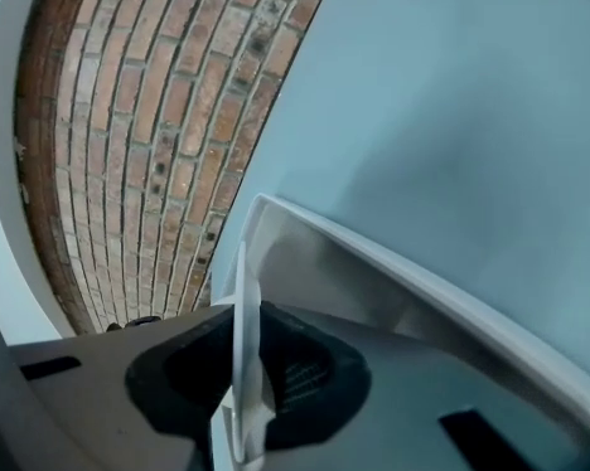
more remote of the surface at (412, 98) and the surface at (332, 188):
surface at (332, 188)
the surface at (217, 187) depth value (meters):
0.45
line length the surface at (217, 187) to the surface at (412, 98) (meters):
0.44
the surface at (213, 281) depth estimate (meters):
0.49
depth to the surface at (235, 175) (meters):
0.44
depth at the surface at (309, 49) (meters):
0.26
